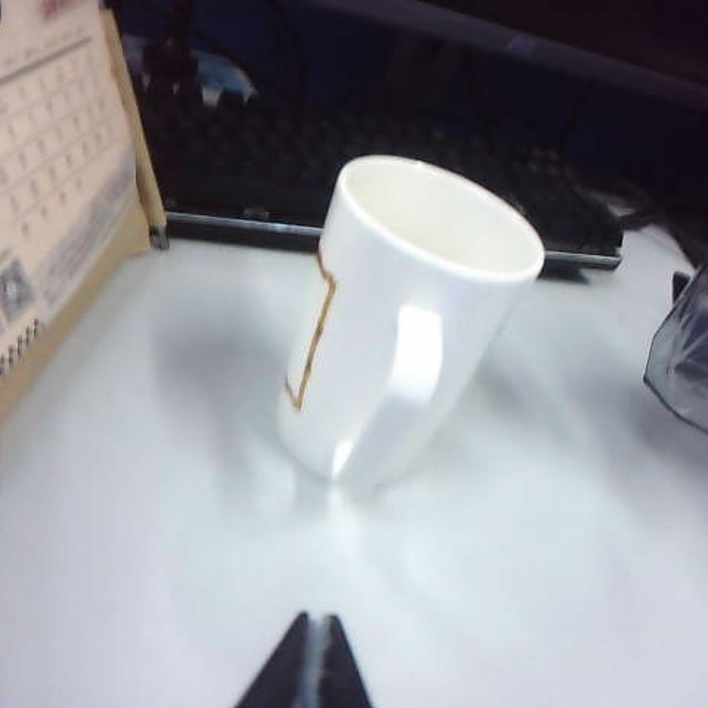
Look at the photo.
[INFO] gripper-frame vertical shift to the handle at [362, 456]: 72 mm down
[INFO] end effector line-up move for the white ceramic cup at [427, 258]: 22 mm to the right; 1 mm up
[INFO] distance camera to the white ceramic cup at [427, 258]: 218 mm
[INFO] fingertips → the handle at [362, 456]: 150 mm
